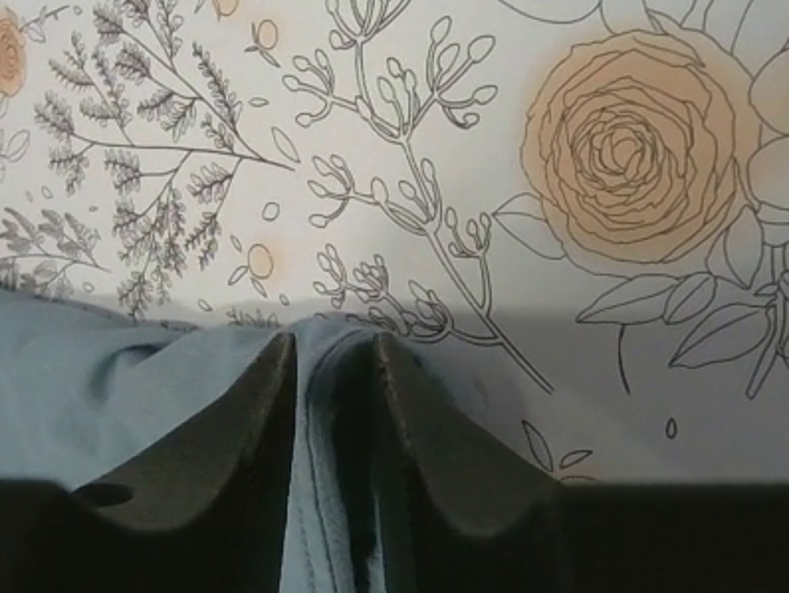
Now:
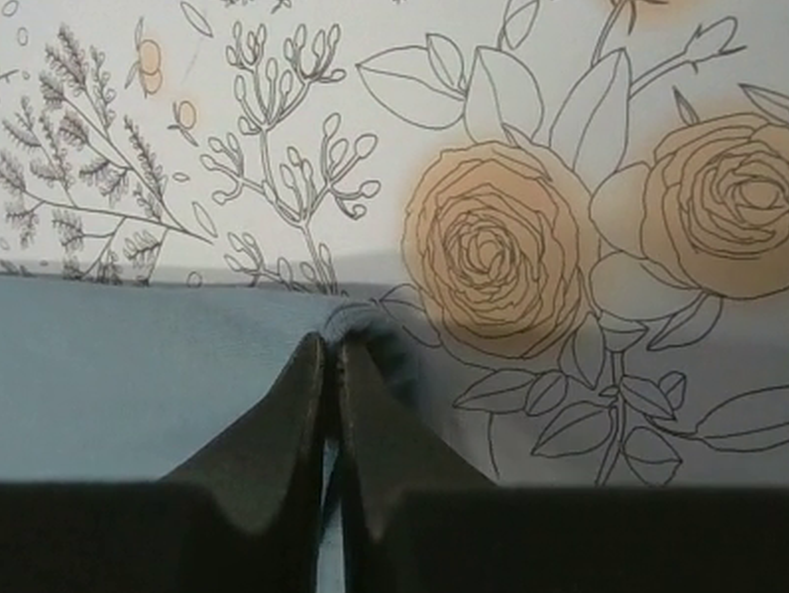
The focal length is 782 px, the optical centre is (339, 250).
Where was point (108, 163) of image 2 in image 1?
[172, 95]
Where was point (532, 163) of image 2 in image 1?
[681, 50]
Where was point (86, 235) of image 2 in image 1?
[144, 174]
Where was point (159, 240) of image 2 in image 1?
[230, 172]
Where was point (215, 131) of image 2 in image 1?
[301, 49]
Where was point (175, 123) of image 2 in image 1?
[253, 45]
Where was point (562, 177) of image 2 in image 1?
[717, 62]
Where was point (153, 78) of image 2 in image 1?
out of view
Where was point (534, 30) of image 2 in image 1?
out of view
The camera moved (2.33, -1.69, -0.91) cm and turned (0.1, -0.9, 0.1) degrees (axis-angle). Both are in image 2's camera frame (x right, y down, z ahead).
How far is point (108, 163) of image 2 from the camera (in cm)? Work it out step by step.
Same point in image 1: (172, 95)
Lens distortion: small
With the camera's turn undone = (172, 95) rotated by (-0.1, 0.9, -0.1) degrees = (185, 97)
Disparity in x = 185 - 108 = 77 px
Pixels from centre = 185 - 339 = -154 px
Depth = (focal length * move right - pixels from centre * move ahead) / disparity = (782 * 2.33 - (-154) * (-0.91)) / 77 = (1822.06 - 140.14) / 77 = 1681.92 / 77 = 21.8 cm
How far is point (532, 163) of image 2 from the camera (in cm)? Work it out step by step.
Same point in image 1: (681, 50)
Lens distortion: small
With the camera's turn undone = (681, 50) rotated by (-0.1, 0.9, -0.1) degrees = (695, 49)
Disparity in x = 695 - 532 = 163 px
Pixels from centre = 695 - 339 = 356 px
Depth = (focal length * move right - pixels from centre * move ahead) / disparity = (782 * 2.33 - 356 * (-0.91)) / 163 = (1822.06 - (-323.96)) / 163 = 2146.02 / 163 = 13.2 cm
